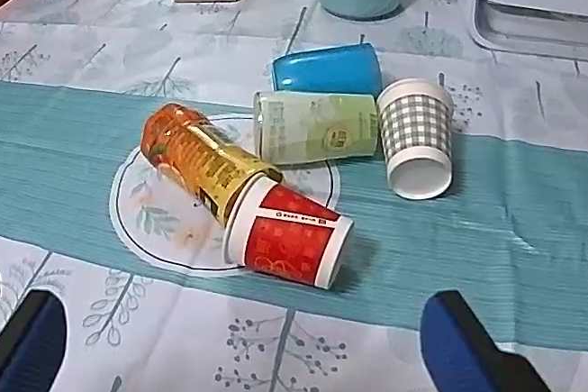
Viewing this photo the right way up, on which side of the green cup located at (x=314, y=126) does the checked cup located at (x=414, y=136) appear: left or right? Answer: right
Relative to the checked cup located at (x=414, y=136), is the camera's pointing error a leftward one? Answer: yes
